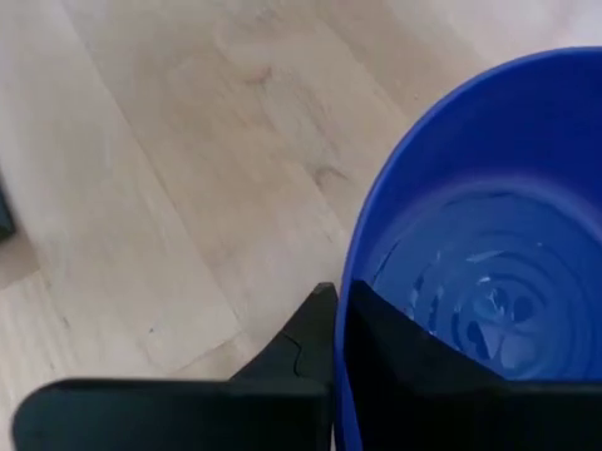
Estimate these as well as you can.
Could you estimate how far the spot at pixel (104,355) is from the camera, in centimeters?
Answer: 12.4 cm
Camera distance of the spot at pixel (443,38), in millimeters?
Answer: 183 mm
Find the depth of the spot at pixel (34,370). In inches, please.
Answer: 4.8 in
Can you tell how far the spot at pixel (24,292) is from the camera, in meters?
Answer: 0.130 m
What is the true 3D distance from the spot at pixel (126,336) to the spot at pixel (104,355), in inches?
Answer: 0.3 in
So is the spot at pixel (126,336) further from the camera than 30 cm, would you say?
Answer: No
